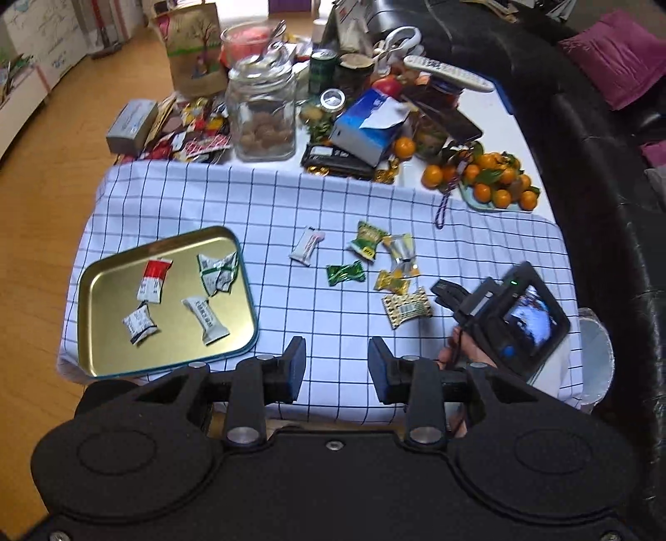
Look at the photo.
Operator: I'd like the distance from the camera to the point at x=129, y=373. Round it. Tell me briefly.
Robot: Relative to the camera, the point at x=129, y=373 sits at a depth of 14in.
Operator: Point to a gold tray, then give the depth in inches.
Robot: x=104, y=350, 15in
